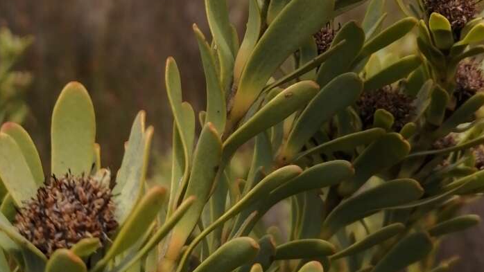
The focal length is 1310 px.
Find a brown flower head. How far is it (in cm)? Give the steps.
Position in the image: (68, 213)
Endpoints: (15, 226), (112, 202)
Size in pixels = √((112 - 15)² + (226 - 202)²) = 100 px
Physical size ≈ 2.1 cm
Depth = focal length × physical size / size in pixels = 1310 × 2.1 / 100 = 27.5 cm
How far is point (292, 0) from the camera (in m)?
0.30
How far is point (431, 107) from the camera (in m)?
0.35
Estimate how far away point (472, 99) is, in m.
0.35
